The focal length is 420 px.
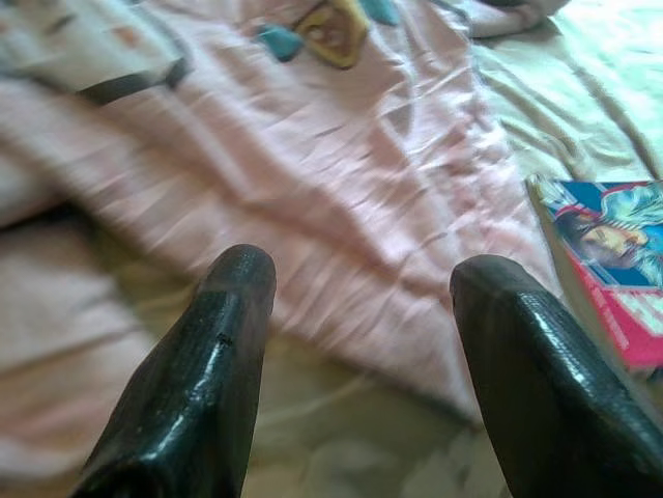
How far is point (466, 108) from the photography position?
32.2cm

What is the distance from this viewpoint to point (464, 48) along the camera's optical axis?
35.2 centimetres

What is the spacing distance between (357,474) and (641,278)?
21.7 centimetres

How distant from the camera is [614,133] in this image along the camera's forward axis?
0.394m

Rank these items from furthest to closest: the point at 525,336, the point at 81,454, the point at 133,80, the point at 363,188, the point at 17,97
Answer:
the point at 363,188 → the point at 133,80 → the point at 17,97 → the point at 81,454 → the point at 525,336

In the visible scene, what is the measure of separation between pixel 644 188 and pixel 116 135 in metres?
0.371

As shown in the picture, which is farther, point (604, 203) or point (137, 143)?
point (604, 203)

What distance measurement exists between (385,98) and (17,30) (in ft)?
0.719

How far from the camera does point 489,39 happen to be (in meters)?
0.486

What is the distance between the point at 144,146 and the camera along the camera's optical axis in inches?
8.47

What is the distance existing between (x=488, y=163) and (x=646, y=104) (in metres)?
0.293

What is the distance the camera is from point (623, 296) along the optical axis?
0.252m

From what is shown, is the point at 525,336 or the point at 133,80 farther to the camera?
the point at 133,80

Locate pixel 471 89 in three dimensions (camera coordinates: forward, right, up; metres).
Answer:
(0.335, 0.113, 0.127)

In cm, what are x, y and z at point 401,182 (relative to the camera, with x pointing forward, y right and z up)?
(26.6, 4.4, 4.1)

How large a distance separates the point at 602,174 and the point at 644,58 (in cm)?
31.3

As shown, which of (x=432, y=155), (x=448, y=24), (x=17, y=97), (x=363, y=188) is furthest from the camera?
(x=448, y=24)

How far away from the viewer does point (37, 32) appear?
0.218 meters

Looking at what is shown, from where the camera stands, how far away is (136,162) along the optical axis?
0.687ft

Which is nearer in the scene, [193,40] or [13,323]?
[13,323]

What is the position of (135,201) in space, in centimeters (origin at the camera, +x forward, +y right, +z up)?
(20.1, -9.5, 2.2)

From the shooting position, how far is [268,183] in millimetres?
226

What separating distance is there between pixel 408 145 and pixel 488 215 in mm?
71
